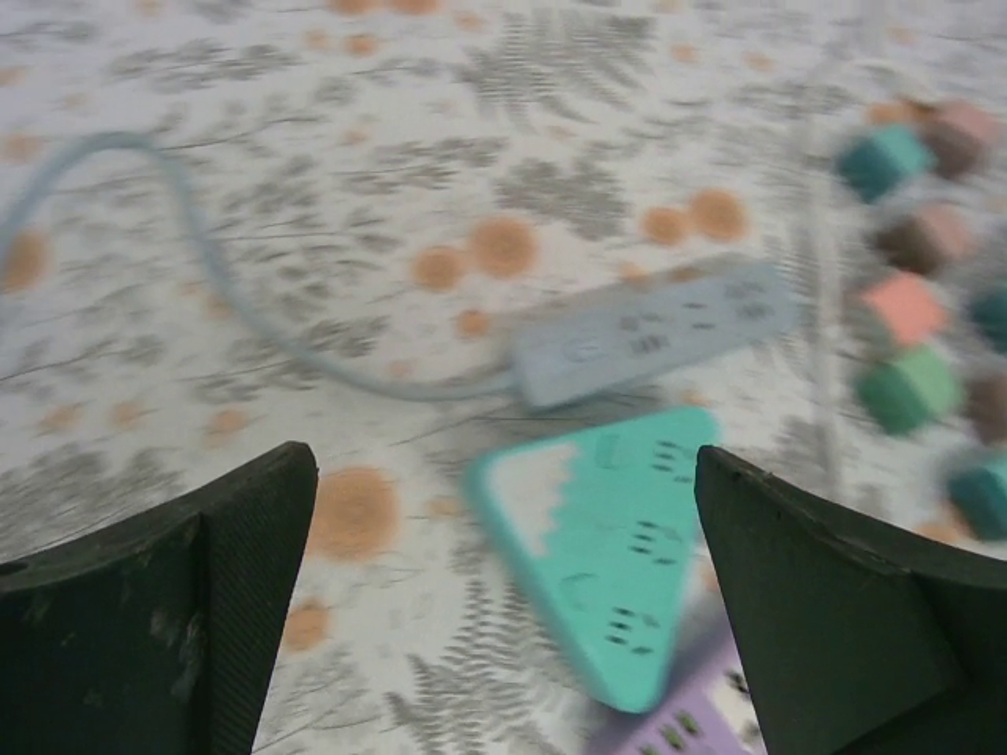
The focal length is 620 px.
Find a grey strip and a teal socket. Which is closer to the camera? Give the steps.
Grey strip: pixel (653, 327), depth ≈ 33.6 cm
Teal socket: pixel (620, 534), depth ≈ 29.0 cm
Comparison: 29.0 < 33.6
Closer: teal socket
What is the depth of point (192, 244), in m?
0.333
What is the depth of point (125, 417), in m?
0.301
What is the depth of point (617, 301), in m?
0.369
